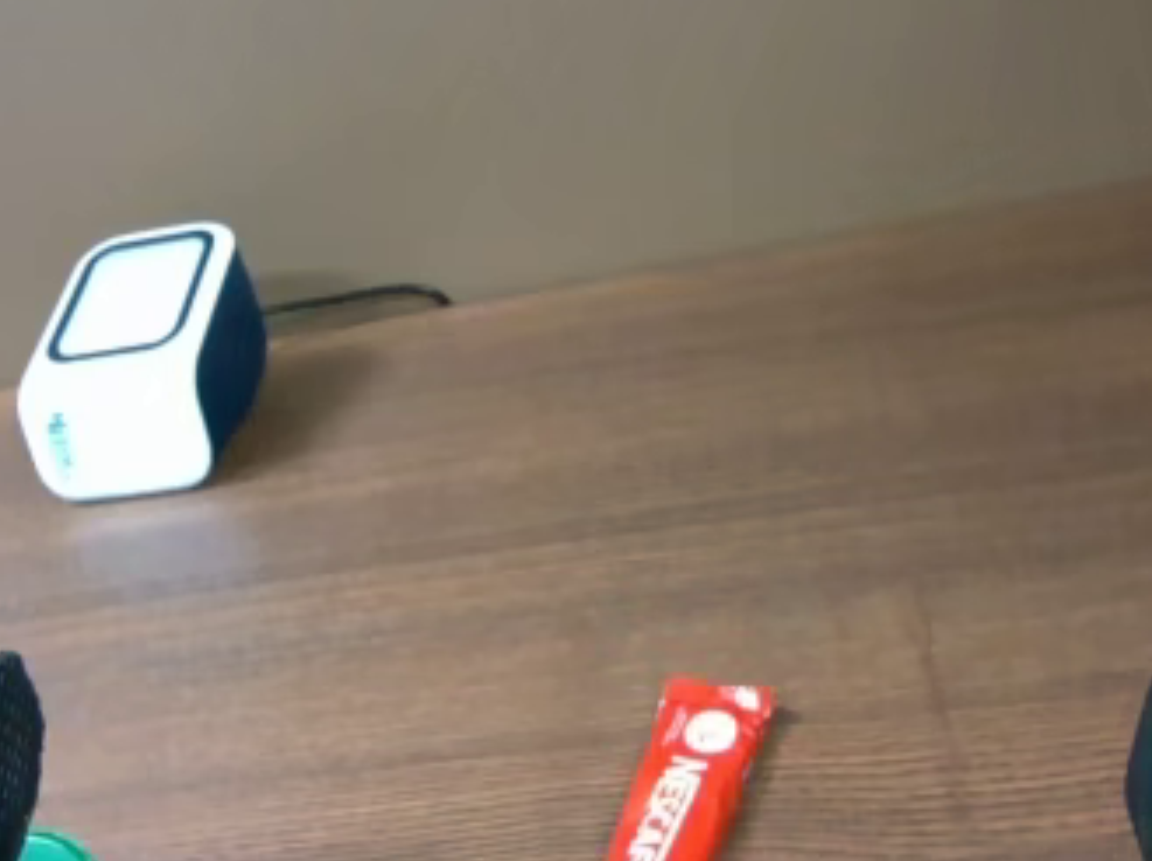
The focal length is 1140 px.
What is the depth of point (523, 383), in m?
0.552
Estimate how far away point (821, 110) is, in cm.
59.8
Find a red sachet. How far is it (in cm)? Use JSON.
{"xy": [709, 729], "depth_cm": 32.1}
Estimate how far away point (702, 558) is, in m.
0.405
